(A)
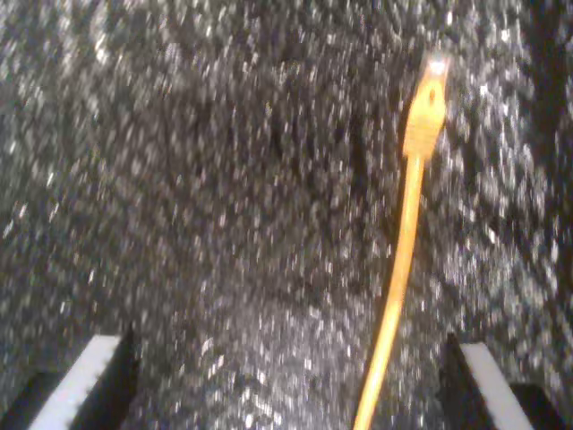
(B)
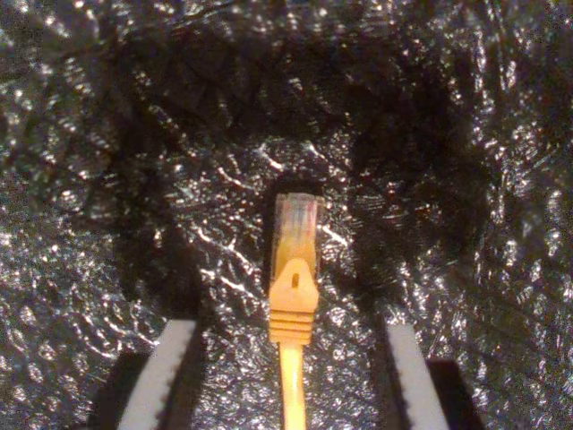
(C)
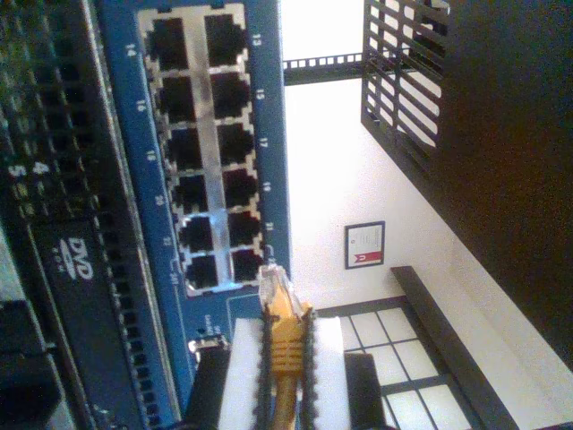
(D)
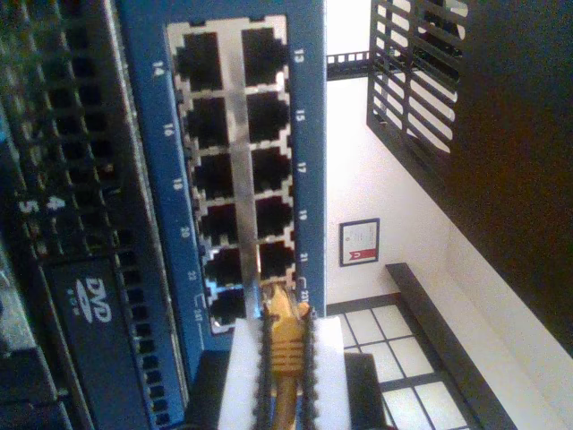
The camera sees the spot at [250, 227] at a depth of 15 centimeters.
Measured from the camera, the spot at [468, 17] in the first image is 20 centimeters away.
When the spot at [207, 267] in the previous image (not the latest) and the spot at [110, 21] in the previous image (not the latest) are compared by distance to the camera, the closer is the spot at [110, 21] in the previous image (not the latest).
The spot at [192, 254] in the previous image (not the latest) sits 17 centimeters from the camera.
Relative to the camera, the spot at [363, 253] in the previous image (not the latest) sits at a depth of 315 centimeters.
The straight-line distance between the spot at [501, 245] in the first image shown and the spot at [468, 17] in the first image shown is 9 centimeters.
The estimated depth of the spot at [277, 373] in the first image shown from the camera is 23 centimeters.
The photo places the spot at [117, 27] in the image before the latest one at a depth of 13 centimeters.
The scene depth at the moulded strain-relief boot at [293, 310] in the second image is 13 centimeters.
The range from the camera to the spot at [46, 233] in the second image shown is 13 centimeters.
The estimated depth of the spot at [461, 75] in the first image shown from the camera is 21 centimeters.
